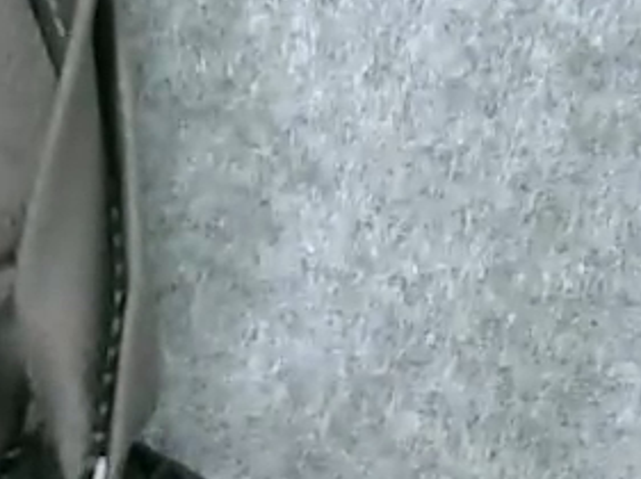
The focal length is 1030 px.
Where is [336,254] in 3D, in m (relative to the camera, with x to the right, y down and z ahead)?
(0.002, 0.002, 0.167)

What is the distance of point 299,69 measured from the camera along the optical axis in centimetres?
16.7

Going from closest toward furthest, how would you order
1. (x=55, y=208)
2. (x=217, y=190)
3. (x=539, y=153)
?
(x=55, y=208)
(x=217, y=190)
(x=539, y=153)

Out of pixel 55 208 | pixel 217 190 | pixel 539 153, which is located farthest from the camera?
pixel 539 153

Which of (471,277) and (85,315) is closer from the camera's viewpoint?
(85,315)

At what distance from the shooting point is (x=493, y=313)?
178 mm

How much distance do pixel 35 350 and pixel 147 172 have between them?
4.8cm

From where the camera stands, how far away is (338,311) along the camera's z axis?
0.543ft

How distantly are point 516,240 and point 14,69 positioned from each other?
92mm

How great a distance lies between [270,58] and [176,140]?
20 mm

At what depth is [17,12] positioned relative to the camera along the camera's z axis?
0.130m

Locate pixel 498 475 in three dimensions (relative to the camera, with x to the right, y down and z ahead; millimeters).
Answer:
(29, 39, 174)

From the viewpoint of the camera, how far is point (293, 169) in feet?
0.541

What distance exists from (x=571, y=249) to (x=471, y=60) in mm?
36

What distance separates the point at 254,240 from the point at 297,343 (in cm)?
1.7

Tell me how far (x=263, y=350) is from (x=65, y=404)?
0.047 meters

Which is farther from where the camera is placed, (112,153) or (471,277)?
(471,277)

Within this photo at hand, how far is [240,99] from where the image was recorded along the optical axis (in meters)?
0.163

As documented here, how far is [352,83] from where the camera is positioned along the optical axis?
0.561 ft

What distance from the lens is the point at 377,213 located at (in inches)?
6.72

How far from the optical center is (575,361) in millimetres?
184

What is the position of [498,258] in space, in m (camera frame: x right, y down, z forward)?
(0.029, 0.003, 0.180)

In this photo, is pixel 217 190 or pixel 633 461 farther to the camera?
pixel 633 461
